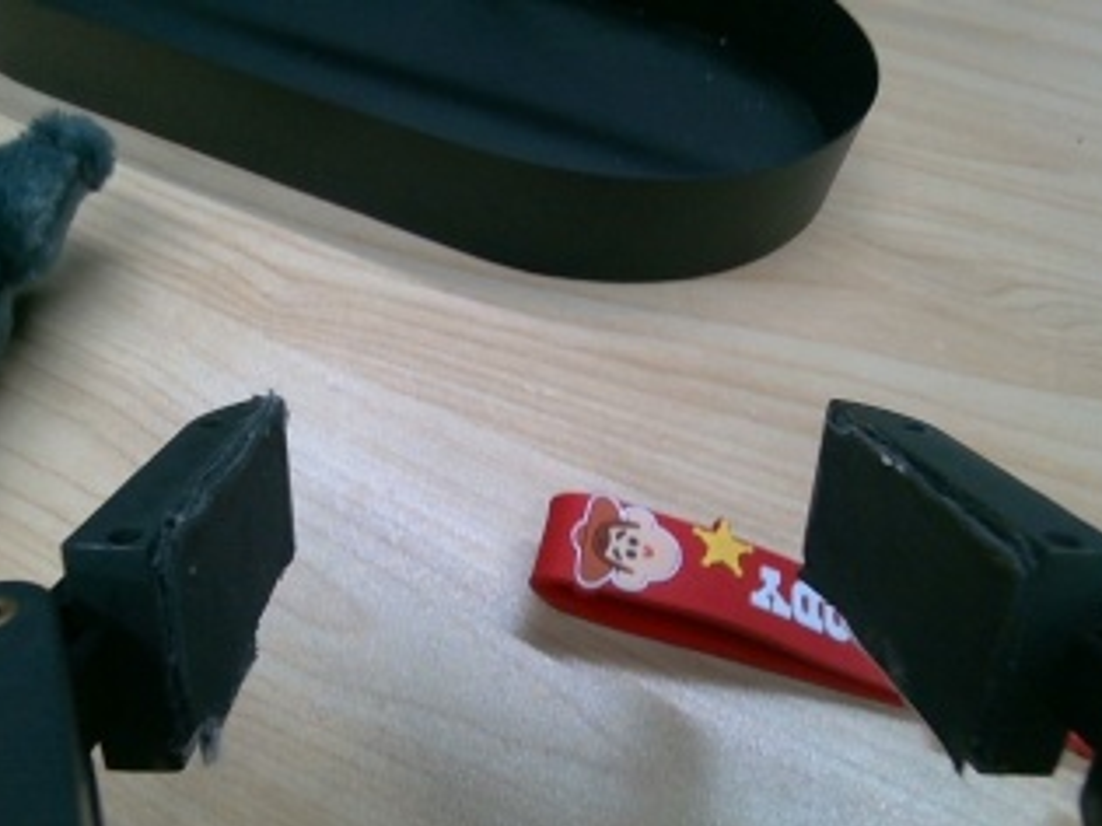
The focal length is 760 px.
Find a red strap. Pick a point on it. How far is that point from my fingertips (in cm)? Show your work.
Where the fingertips would meet: pixel (548, 464), depth ~ 11.2 cm
Red strap: pixel (676, 586), depth ~ 11.8 cm
Ahead = object depth - fingertip depth = 11.8 - 11.2 = 0.6 cm
Right of the fingertips ~ 2.1 cm
Down from the fingertips ~ 1.9 cm
Distance = sqrt(ahead**2 + right**2 + down**2) = sqrt(0.6**2 + 2.1**2 + 1.9**2) = 2.9 cm
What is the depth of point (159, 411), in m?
0.151
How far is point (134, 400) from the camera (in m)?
0.152
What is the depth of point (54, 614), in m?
0.062
